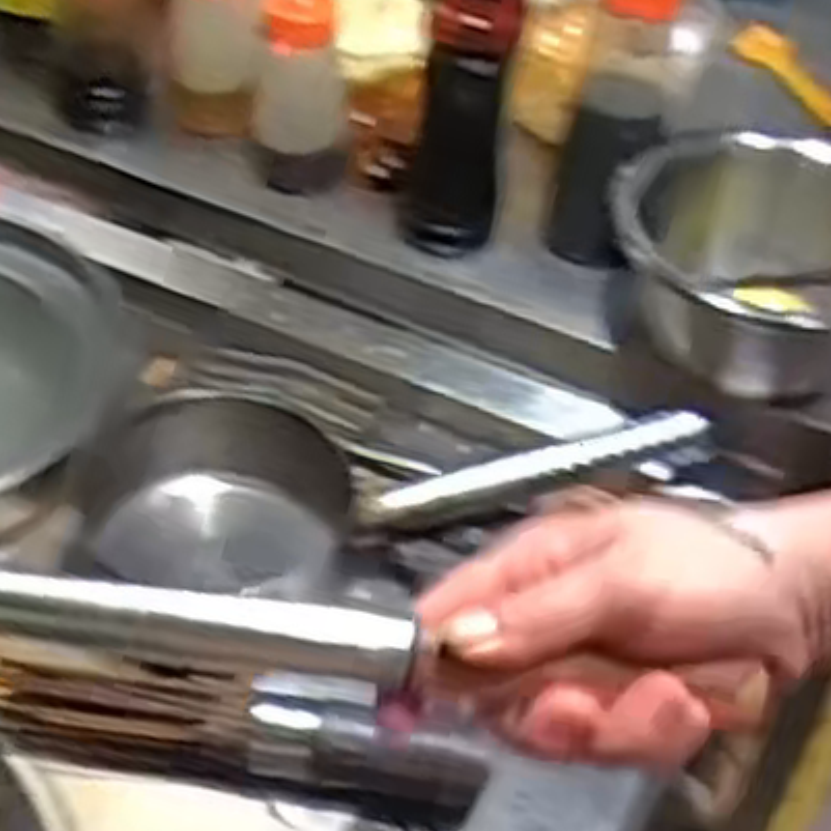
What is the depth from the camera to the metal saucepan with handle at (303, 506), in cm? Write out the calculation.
Opposite edges: (125, 418), (700, 446)
True size parallel to the image plane ≈ 34.6 cm
Apparent size = √((700 - 125)² + (446 - 418)²) = 576 px
Focal length ≈ 1490 px
Distance = focal length × true size / apparent size = 1490 × 34.6 / 576 = 89.5 cm
